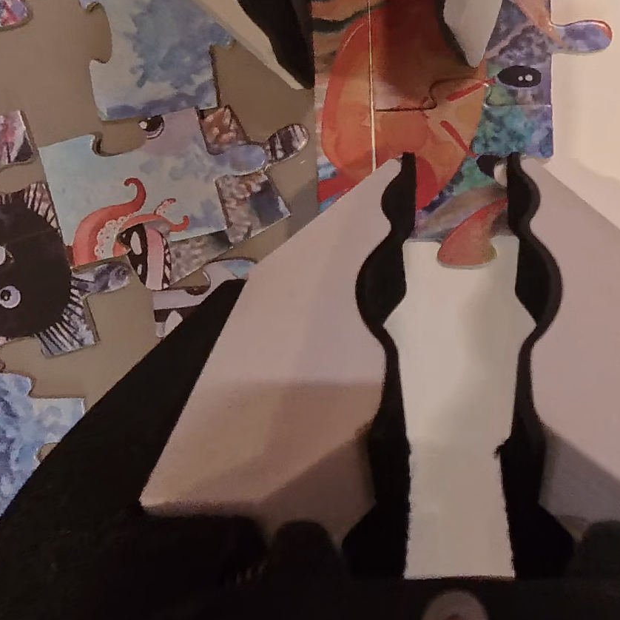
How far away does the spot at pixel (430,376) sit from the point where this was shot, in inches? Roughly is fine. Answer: 6 inches
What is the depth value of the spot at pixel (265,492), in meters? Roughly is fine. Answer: 0.07 meters
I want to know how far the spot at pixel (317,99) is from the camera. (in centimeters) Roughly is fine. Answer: 16 centimeters
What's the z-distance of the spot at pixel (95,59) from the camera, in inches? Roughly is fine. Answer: 7 inches
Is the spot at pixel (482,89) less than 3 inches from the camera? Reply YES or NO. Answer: NO
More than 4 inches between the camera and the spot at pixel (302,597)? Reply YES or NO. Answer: NO
